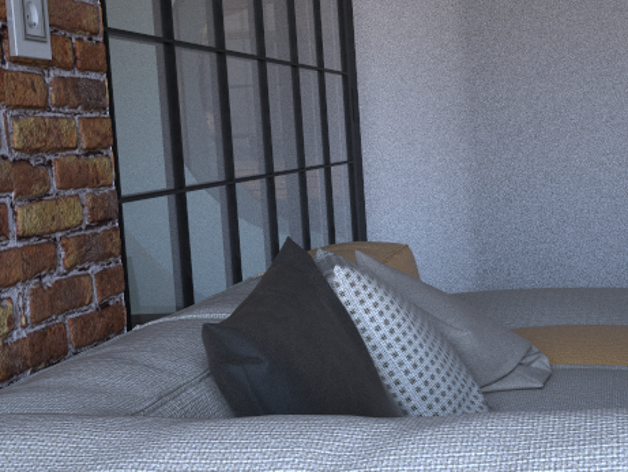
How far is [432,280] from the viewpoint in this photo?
20.4ft

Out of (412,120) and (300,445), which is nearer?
(300,445)

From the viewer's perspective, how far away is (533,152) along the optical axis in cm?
604

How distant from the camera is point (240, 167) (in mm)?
3654

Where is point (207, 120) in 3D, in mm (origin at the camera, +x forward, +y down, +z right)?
(3377, -317, -289)

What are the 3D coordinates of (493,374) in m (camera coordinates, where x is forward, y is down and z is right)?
(2.29, 0.26, 0.34)

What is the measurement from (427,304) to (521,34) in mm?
3918

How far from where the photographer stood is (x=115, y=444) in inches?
44.9

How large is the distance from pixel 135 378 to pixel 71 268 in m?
0.52

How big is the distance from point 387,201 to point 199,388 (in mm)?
4689

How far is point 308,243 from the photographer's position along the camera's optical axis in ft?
14.4

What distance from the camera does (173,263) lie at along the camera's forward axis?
3066mm

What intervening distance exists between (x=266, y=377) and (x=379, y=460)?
0.54 m

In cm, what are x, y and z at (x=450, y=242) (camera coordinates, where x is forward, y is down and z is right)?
(618, 3, 70)

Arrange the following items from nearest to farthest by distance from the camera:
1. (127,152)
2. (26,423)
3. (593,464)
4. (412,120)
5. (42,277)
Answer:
(593,464) < (26,423) < (42,277) < (127,152) < (412,120)

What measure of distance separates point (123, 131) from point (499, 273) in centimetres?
364

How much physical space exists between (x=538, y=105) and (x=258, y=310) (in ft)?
15.0

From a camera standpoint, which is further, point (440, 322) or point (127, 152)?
point (127, 152)

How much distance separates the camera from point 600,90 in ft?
19.5

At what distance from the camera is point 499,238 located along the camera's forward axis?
20.1 ft

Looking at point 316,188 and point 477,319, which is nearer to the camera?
point 477,319

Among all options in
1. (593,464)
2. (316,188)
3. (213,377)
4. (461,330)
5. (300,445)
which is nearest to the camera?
(593,464)

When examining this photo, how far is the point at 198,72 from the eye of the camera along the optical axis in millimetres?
3316
